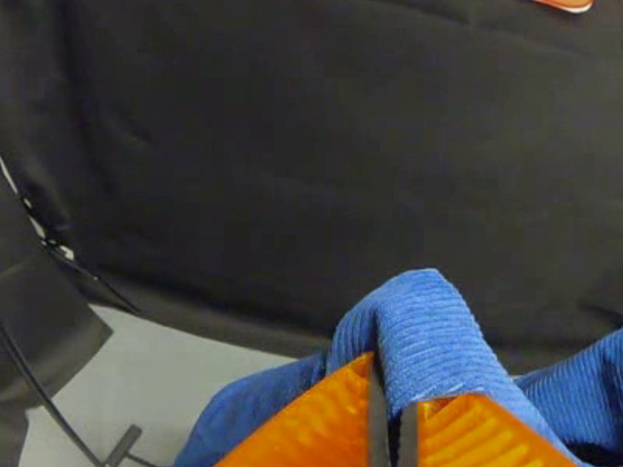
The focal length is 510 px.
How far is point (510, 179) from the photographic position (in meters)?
0.83

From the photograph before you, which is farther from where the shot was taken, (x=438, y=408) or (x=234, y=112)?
(x=234, y=112)

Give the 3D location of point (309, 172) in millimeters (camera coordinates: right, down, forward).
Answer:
(-4, -117, 835)

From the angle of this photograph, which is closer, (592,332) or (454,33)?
(454,33)

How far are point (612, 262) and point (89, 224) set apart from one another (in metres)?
1.15

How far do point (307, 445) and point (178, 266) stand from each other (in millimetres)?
969

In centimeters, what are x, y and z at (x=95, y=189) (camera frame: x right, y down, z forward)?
(-42.2, -7.5, 90.8)

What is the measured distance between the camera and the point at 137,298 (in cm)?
113.1

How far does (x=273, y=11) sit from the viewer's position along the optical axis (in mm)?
633

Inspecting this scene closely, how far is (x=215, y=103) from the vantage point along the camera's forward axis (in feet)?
2.47

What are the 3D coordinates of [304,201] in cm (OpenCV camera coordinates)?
(-1.3, -6.3, 88.2)

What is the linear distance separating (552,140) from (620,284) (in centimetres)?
54.9

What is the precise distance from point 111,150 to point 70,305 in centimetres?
44.9

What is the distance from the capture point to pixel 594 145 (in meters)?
0.77

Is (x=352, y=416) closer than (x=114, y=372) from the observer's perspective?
Yes

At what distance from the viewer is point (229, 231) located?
3.104 feet

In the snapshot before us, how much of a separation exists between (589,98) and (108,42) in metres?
0.80

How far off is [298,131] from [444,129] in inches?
9.36

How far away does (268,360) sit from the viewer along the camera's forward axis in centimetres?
119.8

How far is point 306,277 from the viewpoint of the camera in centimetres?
102.6

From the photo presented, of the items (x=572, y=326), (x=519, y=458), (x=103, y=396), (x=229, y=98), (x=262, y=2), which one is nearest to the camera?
(x=519, y=458)

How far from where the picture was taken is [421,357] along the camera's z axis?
0.462 feet

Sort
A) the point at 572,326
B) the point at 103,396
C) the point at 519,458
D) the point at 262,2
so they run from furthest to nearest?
1. the point at 572,326
2. the point at 103,396
3. the point at 262,2
4. the point at 519,458
